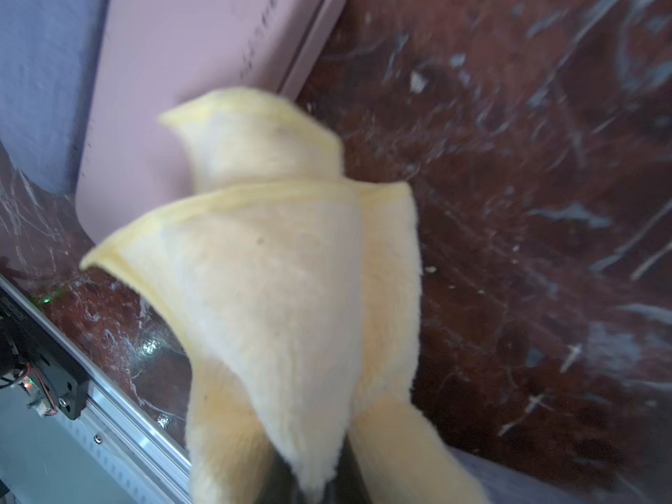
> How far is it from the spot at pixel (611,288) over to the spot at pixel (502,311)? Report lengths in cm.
3.2
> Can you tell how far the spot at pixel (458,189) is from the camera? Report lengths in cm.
10.9
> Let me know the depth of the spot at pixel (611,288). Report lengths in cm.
10.5
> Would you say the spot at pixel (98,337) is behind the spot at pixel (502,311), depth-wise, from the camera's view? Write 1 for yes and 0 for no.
1
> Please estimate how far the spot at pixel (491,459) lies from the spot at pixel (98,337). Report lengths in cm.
28.6
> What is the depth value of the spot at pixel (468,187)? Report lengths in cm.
10.8
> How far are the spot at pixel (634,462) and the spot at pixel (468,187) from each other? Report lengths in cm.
11.8
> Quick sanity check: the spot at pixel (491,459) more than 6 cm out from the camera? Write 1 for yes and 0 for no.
1
